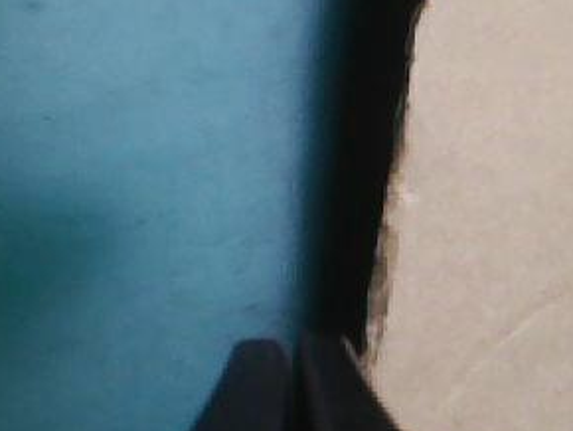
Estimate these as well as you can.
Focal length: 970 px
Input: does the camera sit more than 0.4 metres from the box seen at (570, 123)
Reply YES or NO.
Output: NO
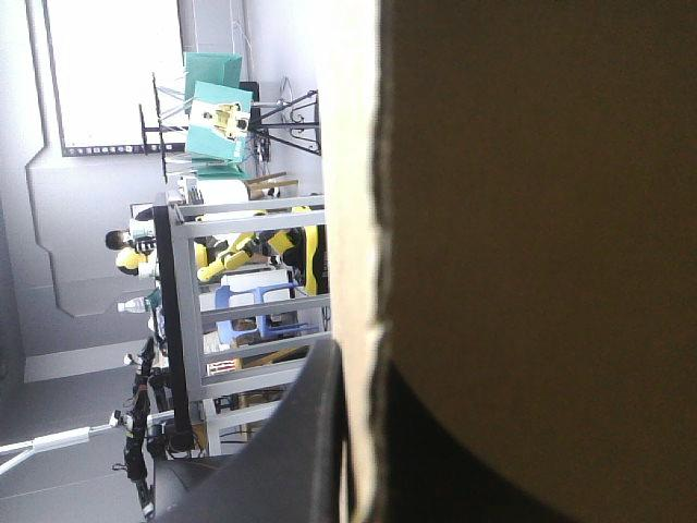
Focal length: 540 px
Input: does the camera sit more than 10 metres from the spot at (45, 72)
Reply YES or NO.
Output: NO
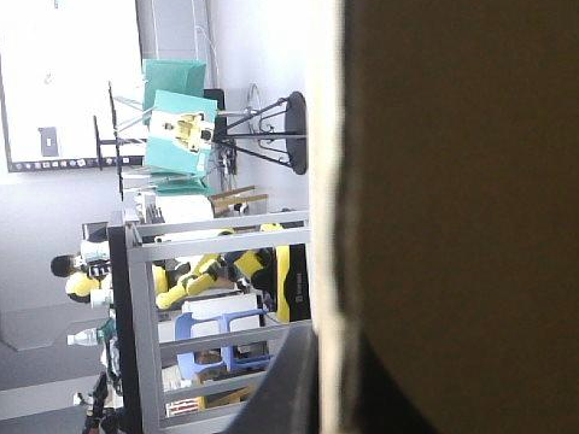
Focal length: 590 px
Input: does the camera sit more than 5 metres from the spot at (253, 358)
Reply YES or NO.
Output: NO
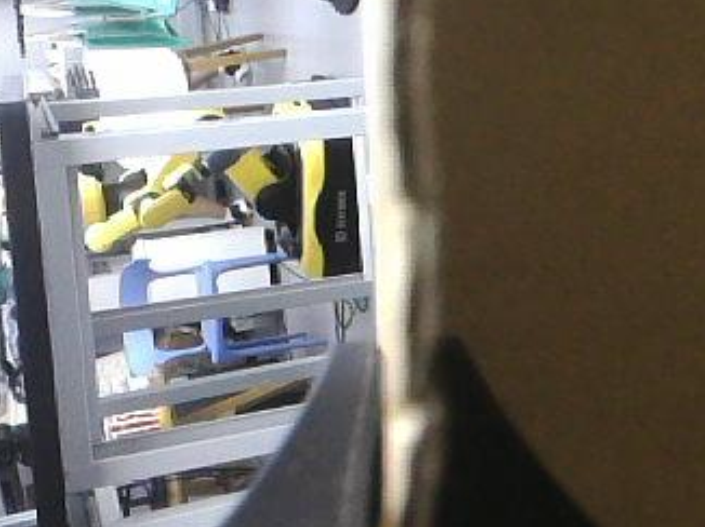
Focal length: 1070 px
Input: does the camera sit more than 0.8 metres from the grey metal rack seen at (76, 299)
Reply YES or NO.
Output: YES
